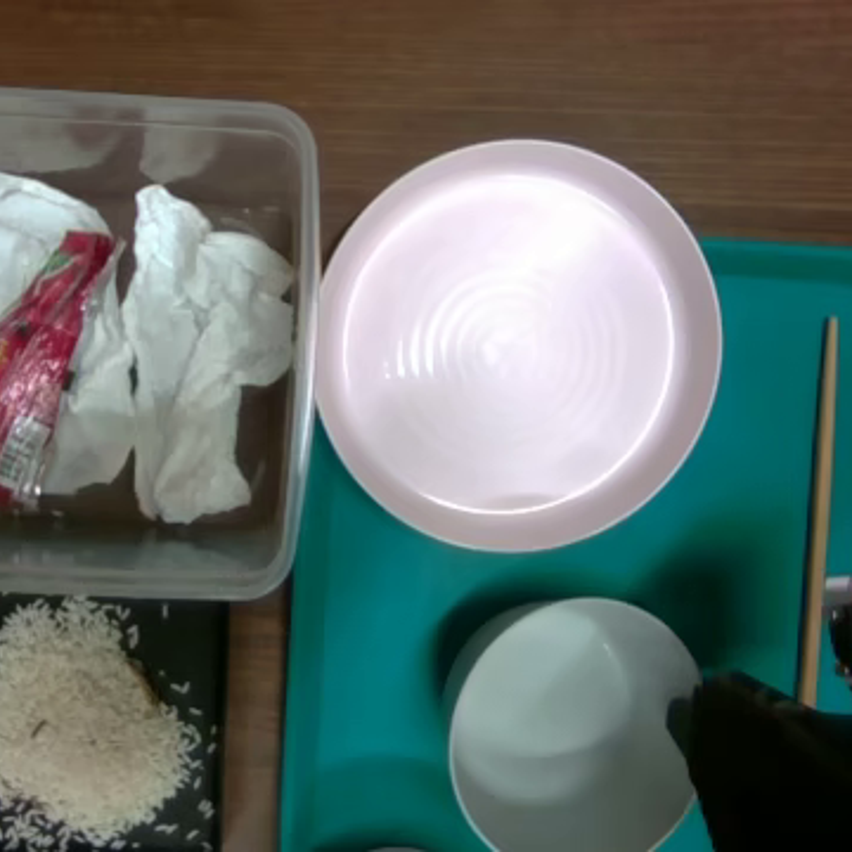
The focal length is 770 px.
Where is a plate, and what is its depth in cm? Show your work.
Pixel: (521, 339)
Edge pixels: (519, 140), (519, 550)
Size in the image = 550 - 140 = 410 px
True size ~ 18.9 cm
Distance = focal length * true size / size in the image = 770 * 18.9 / 410 = 35.5 cm
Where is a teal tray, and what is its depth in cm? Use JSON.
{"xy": [699, 559], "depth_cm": 37.9}
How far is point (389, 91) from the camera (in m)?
0.381
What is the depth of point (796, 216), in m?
0.379
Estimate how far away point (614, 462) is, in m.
0.369
